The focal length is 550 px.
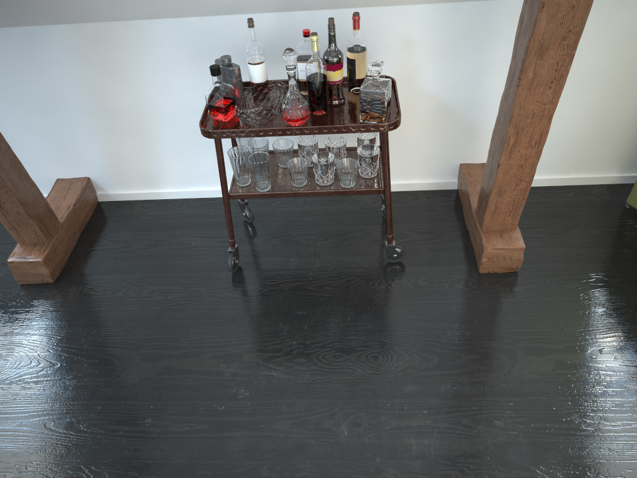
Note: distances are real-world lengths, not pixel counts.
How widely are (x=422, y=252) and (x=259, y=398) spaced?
101 centimetres

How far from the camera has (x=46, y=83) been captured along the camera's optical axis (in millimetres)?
2552

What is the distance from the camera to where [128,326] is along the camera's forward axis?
7.64ft

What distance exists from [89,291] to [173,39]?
3.87ft

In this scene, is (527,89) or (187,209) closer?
(527,89)

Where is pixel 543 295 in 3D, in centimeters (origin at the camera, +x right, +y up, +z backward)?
(94, -24, -231)

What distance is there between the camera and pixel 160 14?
7.55 ft

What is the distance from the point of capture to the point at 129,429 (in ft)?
6.46

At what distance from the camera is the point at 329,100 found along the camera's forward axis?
7.10ft

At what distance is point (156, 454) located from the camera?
1895 millimetres

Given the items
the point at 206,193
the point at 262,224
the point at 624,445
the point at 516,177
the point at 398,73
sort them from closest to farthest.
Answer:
the point at 624,445, the point at 516,177, the point at 398,73, the point at 262,224, the point at 206,193

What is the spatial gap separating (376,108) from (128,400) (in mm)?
1419

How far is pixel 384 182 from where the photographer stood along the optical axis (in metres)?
2.22

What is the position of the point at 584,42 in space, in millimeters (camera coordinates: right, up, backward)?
(1133, 836, -2350)

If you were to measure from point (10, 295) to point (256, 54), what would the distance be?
5.14ft

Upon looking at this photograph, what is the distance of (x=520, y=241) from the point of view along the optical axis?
7.68 feet

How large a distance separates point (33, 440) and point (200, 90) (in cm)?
159

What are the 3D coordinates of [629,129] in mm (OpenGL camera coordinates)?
(1478, 519, -2625)

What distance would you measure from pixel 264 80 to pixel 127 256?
3.62 feet

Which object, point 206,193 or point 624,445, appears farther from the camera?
point 206,193

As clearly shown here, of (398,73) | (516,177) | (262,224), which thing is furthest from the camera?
(262,224)

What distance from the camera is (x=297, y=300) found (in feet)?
7.80

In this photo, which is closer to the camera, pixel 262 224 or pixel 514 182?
pixel 514 182
